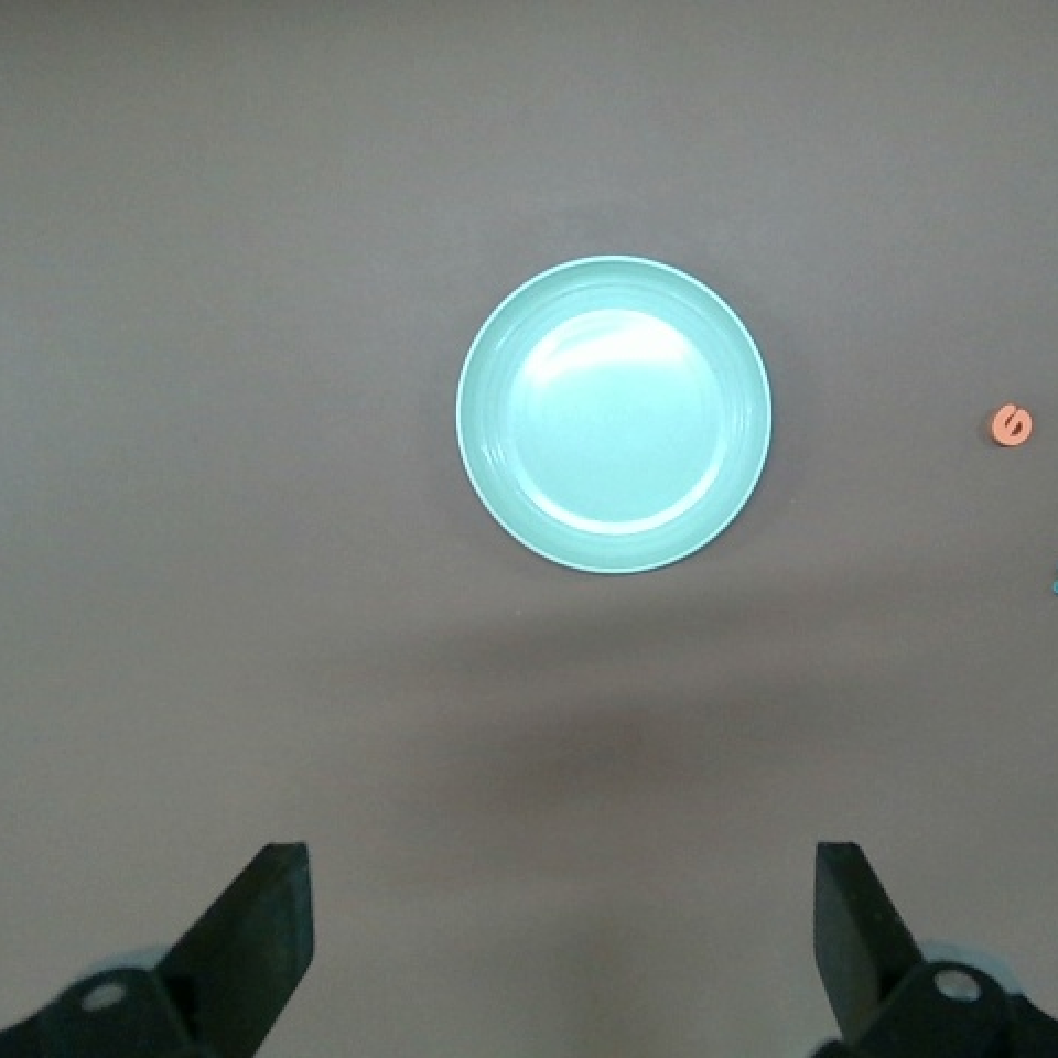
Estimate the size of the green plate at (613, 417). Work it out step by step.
Physical size ≈ 20.0 cm
Opposite edges: (455, 415), (774, 415)
Size in pixels = 774 − 455 = 319 px
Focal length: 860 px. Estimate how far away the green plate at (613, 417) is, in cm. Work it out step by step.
Depth = focal length × physical size / size in pixels = 860 × 20.0 / 319 = 53.9 cm
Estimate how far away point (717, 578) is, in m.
0.572
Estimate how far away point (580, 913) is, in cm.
60.4
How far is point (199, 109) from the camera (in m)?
0.530
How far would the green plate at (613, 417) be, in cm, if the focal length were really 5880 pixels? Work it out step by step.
Depth = focal length × physical size / size in pixels = 5880 × 20.0 / 319 = 368.7 cm
